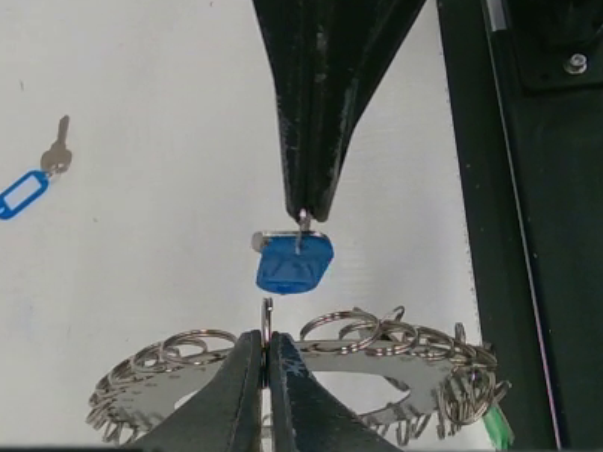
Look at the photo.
> how far away is the key @ (54, 161) from the camera in this shot
Use cm. Answer in JSON.
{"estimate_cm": 45.4}
> depth of the blue tag @ (290, 270)
Use cm. Answer in JSON.
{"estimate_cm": 17.1}
> Check whether the blue tag @ (290, 270) measures more than 0.83 centimeters from side to side. Answer in JSON.
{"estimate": true}
